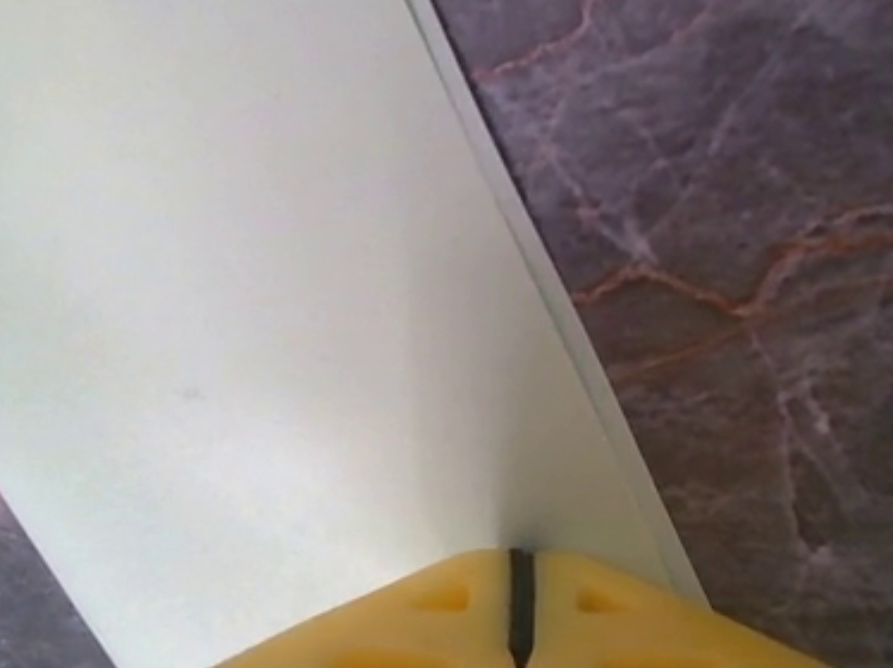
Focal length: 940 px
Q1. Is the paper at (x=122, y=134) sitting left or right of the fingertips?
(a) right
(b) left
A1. (b) left

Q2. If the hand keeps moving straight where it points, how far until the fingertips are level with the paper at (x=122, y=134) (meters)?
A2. 0.018 m

